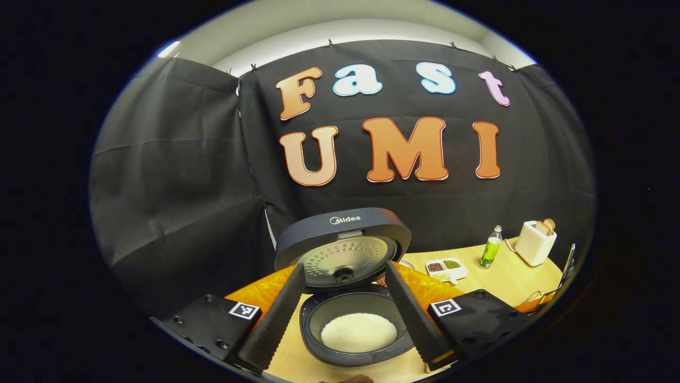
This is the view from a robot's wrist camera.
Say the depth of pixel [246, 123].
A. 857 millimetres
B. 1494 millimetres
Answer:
A
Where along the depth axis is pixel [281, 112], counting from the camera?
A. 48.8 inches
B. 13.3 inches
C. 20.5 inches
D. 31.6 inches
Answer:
D
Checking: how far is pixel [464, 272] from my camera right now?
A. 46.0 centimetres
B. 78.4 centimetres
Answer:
A
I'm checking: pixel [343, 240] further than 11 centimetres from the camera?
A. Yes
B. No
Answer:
A
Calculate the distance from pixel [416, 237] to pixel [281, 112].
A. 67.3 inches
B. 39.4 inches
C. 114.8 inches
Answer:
B
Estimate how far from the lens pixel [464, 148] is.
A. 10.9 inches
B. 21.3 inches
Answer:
B
